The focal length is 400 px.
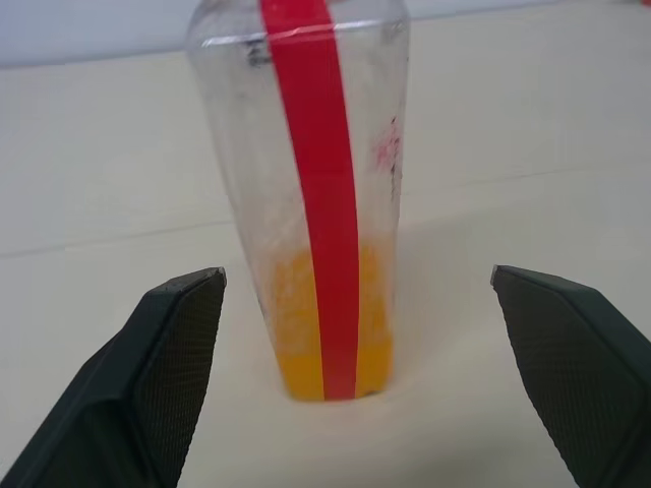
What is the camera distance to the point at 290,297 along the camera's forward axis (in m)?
0.119

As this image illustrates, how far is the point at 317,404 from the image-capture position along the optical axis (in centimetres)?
15.0

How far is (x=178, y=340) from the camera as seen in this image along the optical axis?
0.071 metres

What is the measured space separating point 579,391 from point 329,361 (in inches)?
3.22

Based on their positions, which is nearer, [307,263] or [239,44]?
[239,44]

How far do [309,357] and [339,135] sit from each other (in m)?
0.079

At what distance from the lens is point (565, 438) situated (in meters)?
0.075

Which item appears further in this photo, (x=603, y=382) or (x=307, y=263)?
(x=307, y=263)

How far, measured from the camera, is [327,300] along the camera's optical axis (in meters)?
0.120

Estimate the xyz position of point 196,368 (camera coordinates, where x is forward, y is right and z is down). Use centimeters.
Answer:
(8.0, -2.6, 2.5)

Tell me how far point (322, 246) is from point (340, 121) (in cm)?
3.4

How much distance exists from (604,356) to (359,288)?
65 mm

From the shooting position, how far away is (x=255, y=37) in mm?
77

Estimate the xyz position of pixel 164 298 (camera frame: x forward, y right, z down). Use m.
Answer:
(0.074, -0.030, 0.010)

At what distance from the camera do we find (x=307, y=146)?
0.292ft

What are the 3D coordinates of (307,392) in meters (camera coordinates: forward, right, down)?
(0.147, -0.007, 0.054)

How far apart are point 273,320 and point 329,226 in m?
0.043

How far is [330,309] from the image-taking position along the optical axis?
4.81 inches

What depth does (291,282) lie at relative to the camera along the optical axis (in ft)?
0.377

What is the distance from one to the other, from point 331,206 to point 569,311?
0.055 m
